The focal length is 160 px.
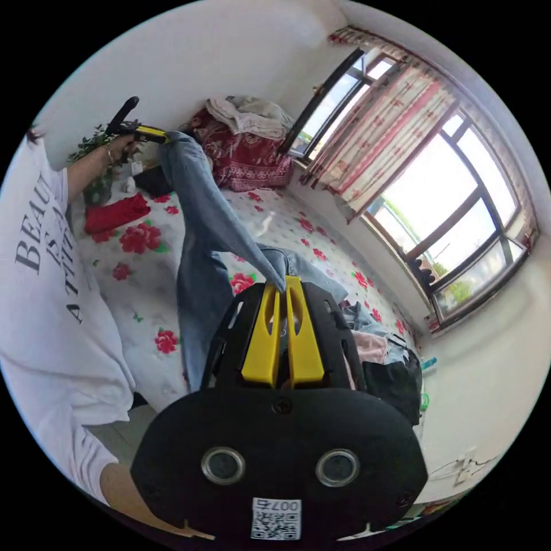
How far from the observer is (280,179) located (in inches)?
59.94

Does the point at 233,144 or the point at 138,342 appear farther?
the point at 233,144

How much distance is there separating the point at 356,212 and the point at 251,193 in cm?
102.7

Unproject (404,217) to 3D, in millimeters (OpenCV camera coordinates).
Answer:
(1401, -702, 1336)

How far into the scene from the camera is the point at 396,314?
139.9 cm

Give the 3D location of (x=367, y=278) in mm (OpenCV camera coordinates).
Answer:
(915, -32, 1463)

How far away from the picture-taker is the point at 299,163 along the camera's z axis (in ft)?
4.912

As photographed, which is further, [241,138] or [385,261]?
[385,261]

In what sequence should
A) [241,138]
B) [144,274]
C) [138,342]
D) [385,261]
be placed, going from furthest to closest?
[385,261]
[241,138]
[144,274]
[138,342]

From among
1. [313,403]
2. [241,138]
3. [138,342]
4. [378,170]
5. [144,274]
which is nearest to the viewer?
[313,403]

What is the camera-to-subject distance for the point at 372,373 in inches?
17.81

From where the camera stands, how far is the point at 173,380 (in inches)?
14.61

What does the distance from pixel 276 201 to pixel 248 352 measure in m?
1.553

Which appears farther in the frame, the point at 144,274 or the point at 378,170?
the point at 378,170

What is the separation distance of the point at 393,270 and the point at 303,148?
165.3cm

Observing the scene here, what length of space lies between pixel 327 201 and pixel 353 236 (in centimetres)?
46.3

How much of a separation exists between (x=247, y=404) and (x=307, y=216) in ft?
5.570

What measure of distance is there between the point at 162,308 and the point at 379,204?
1.981 metres

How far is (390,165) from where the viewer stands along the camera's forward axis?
101.9 centimetres

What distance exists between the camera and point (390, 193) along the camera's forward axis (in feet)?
4.185

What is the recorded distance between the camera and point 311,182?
1.473 meters

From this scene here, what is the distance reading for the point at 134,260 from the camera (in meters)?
0.490

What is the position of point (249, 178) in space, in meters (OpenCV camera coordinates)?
(-0.227, -0.882, 1.208)
